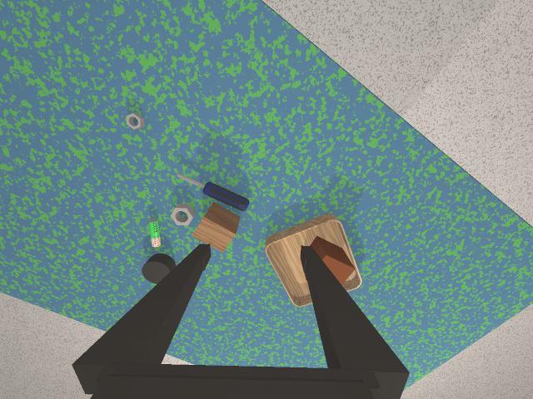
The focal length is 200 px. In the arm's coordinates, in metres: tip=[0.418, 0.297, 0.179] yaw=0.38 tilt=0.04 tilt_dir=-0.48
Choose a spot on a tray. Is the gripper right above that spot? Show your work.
Tray: pixel (290, 254)
Where the gripper would land: (260, 187)
Error right in the picture ≈ 0.056 m
Error up in the picture ≈ -0.131 m
Picture right, in the arm's axes = (cos(yaw), sin(yaw)) = (cos(0.38), sin(0.38)) = (0.929, 0.371)
Picture up, in the arm's axes = (-sin(yaw), cos(yaw)) = (-0.371, 0.929)
Move = error right * picture right + error up * picture up = 0.056 * (0.929, 0.371) + (-0.131) * (-0.371, 0.929) = (0.101, -0.101) m
Goal = tip + move = (0.418, 0.297) + (0.101, -0.101) = (0.519, 0.196) m
Distance to move = sqrt(0.101^2 + (-0.101)^2) = 0.143 m
Lined up (within 0.02 m)? 0.143 >= 0.02, so no
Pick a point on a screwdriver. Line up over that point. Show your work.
Screwdriver: pixel (220, 194)
Where the gripper would land: (260, 187)
Error right in the picture ≈ -0.062 m
Error up in the picture ≈ -0.003 m
Picture right, in the arm's axes = (cos(yaw), sin(yaw)) = (cos(0.38), sin(0.38)) = (0.929, 0.371)
Picture up, in the arm's axes = (-sin(yaw), cos(yaw)) = (-0.371, 0.929)
Move = error right * picture right + error up * picture up = -0.062 * (0.929, 0.371) + (-0.003) * (-0.371, 0.929) = (-0.056, -0.026) m
Goal = tip + move = (0.418, 0.297) + (-0.056, -0.026) = (0.362, 0.271) m
Distance to move = sqrt((-0.056)^2 + (-0.026)^2) = 0.062 m
Lined up to begin with (within 0.02 m)? 0.062 >= 0.02, so no
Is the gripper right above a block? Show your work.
Block: pixel (217, 227)
Where the gripper would land: (260, 187)
Error right in the picture ≈ -0.061 m
Error up in the picture ≈ -0.042 m
Picture right, in the arm's axes = (cos(yaw), sin(yaw)) = (cos(0.38), sin(0.38)) = (0.929, 0.371)
Picture up, in the arm's axes = (-sin(yaw), cos(yaw)) = (-0.371, 0.929)
Move = error right * picture right + error up * picture up = -0.061 * (0.929, 0.371) + (-0.042) * (-0.371, 0.929) = (-0.041, -0.062) m
Goal = tip + move = (0.418, 0.297) + (-0.041, -0.062) = (0.377, 0.235) m
Distance to move = sqrt((-0.041)^2 + (-0.062)^2) = 0.074 m
Lined up (within 0.02 m)? 0.074 >= 0.02, so no
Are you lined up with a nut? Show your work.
Nut: pixel (181, 219)
Where the gripper would land: (260, 187)
Error right in the picture ≈ -0.136 m
Error up in the picture ≈ -0.054 m
Picture right, in the arm's axes = (cos(yaw), sin(yaw)) = (cos(0.38), sin(0.38)) = (0.929, 0.371)
Picture up, in the arm's axes = (-sin(yaw), cos(yaw)) = (-0.371, 0.929)
Move = error right * picture right + error up * picture up = -0.136 * (0.929, 0.371) + (-0.054) * (-0.371, 0.929) = (-0.106, -0.101) m
Goal = tip + move = (0.418, 0.297) + (-0.106, -0.101) = (0.312, 0.196) m
Distance to move = sqrt((-0.106)^2 + (-0.101)^2) = 0.146 m
Lined up (within 0.02 m)? 0.146 >= 0.02, so no
